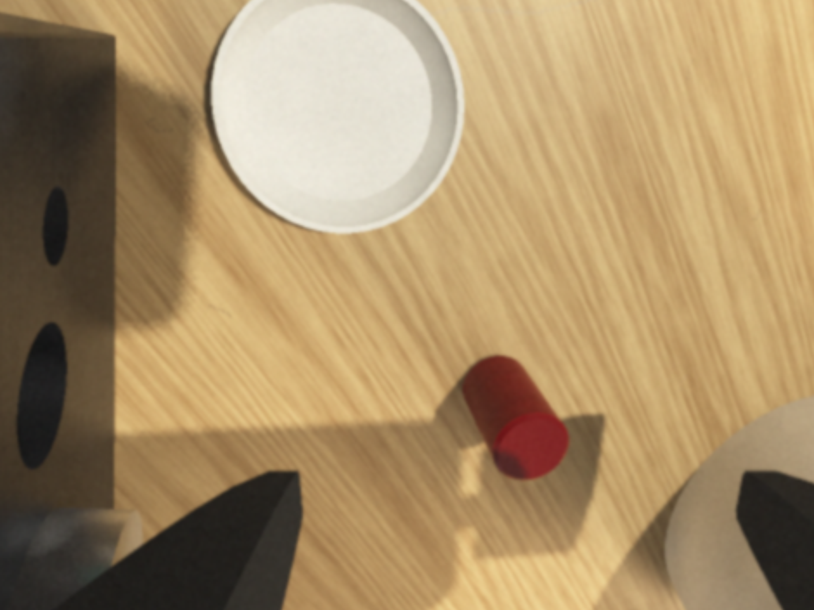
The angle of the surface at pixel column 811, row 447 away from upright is 7 deg.
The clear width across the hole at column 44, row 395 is 2.5 centimetres.
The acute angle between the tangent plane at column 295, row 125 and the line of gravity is 90 deg.
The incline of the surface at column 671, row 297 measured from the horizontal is 0 deg.
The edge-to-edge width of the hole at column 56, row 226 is 1.3 centimetres.
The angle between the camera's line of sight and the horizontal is 67 deg.
